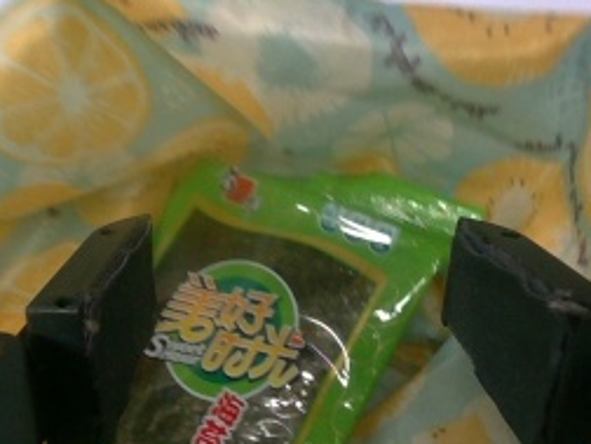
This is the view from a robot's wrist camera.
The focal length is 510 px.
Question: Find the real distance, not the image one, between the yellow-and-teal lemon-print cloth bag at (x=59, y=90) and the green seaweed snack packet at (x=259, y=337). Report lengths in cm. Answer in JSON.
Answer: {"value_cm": 10.0}

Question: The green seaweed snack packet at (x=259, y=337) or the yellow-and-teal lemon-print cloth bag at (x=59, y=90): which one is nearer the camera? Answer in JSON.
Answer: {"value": "yellow-and-teal lemon-print cloth bag"}

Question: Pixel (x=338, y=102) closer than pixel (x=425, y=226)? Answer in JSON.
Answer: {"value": true}

